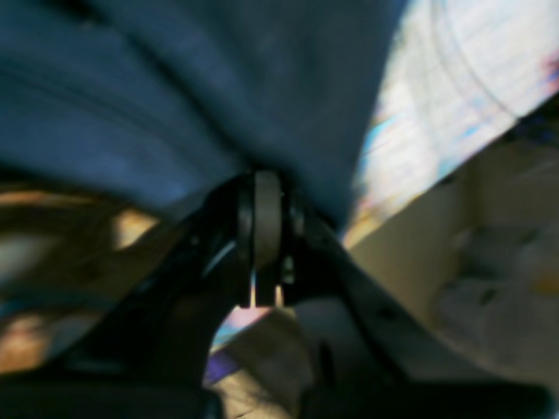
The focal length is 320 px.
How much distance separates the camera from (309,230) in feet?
0.287

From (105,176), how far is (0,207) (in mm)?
33

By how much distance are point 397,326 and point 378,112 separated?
18.7 cm

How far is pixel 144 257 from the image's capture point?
0.126 meters

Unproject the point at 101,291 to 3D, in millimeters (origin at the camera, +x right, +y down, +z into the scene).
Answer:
(-70, 32, 120)

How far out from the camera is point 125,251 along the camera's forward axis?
0.124 m

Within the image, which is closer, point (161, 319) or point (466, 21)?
point (161, 319)

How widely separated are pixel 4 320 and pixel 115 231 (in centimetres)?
4.5

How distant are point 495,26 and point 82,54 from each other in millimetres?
383

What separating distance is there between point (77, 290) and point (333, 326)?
0.097 metres

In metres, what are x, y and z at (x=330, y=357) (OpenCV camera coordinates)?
(0.012, 0.036, 0.076)

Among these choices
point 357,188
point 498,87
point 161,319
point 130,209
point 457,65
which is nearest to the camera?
point 161,319

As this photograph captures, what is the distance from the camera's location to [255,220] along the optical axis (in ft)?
0.303

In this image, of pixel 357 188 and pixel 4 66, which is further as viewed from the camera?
pixel 357 188

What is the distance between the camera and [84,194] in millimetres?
111

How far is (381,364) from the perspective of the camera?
5.5cm

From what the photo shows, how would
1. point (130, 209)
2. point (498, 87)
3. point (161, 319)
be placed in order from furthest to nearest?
1. point (498, 87)
2. point (130, 209)
3. point (161, 319)

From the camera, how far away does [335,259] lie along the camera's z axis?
0.078m

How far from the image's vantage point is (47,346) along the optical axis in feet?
0.361

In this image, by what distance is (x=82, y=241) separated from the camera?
0.378 feet

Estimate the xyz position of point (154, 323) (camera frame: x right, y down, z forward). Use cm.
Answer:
(-2.4, 2.2, 5.9)

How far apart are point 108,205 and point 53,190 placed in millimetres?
18

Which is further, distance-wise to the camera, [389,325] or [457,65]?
[457,65]
